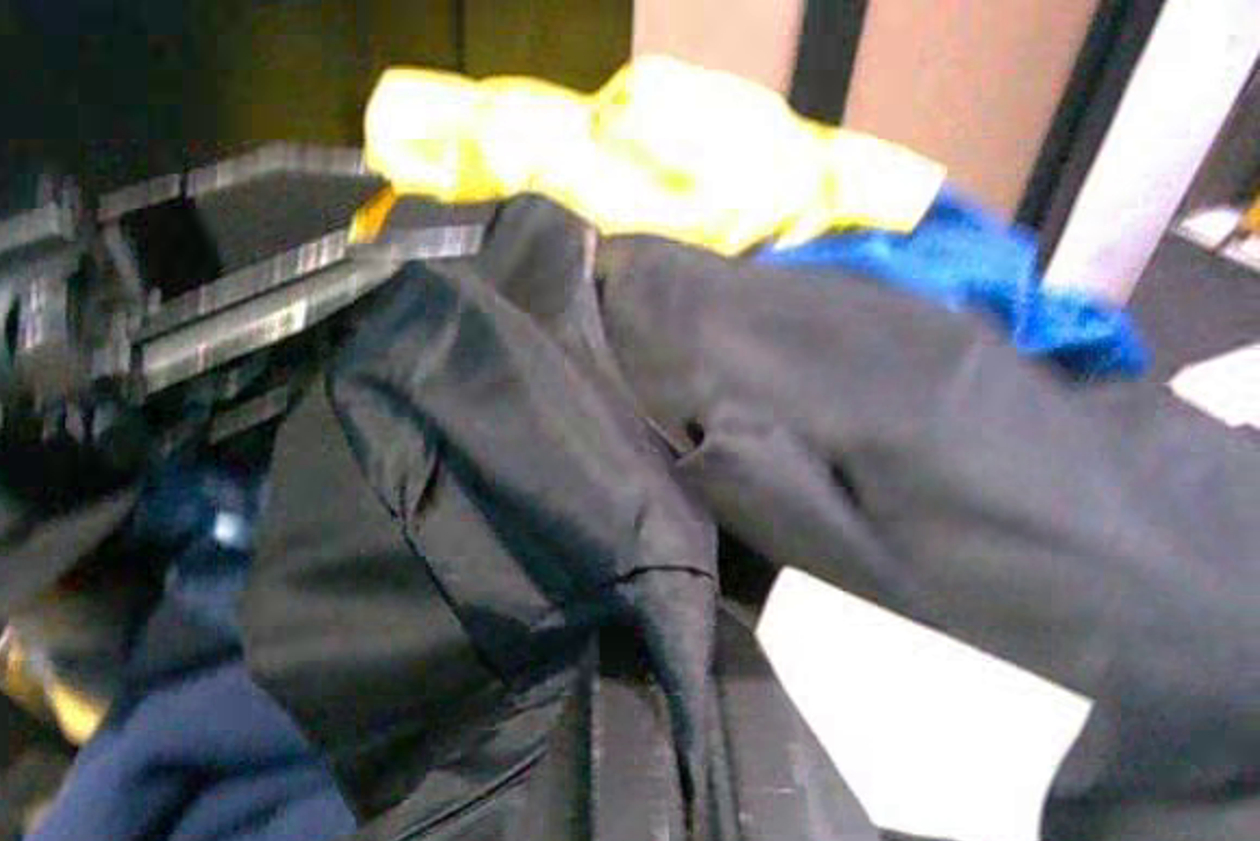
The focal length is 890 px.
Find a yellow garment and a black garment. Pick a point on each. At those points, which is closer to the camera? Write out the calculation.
Yellow garment: pixel (687, 153), depth ≈ 31.9 cm
Black garment: pixel (509, 479), depth ≈ 12.0 cm
Compare the depths: 12.0 < 31.9
Closer to the camera: black garment
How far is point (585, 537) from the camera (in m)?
0.105
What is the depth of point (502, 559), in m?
0.123
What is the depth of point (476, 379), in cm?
13.5
